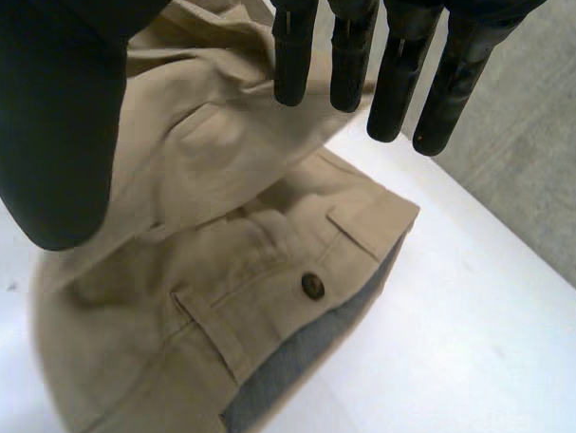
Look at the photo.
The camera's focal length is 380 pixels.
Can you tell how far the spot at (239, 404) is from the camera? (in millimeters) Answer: 193 millimeters
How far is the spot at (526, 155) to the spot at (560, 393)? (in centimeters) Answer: 40.0 centimeters
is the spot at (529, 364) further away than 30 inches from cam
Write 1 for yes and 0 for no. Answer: 0
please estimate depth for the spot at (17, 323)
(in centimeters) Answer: 20.0 centimeters
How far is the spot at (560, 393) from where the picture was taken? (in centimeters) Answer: 34.2 centimeters
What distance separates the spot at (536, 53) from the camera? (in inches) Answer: 22.9 inches
